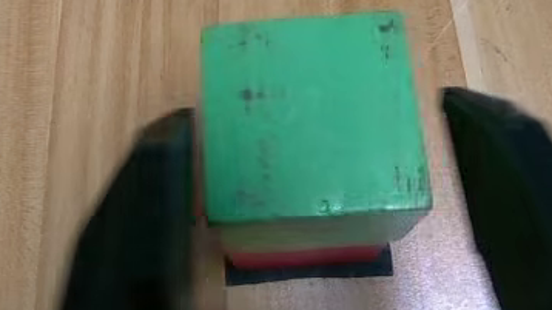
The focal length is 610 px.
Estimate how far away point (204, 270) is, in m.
0.18
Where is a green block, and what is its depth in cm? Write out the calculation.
Location: (310, 117)
Edges: (202, 148), (423, 128)
Span in pixels = √((423 - 202)² + (148 - 128)²) = 222 px
Actual span ≈ 4.3 cm
Depth = focal length · actual span / span in pixels = 610 · 4.3 / 222 = 11.8 cm
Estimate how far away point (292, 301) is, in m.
0.18
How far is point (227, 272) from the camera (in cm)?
18.4
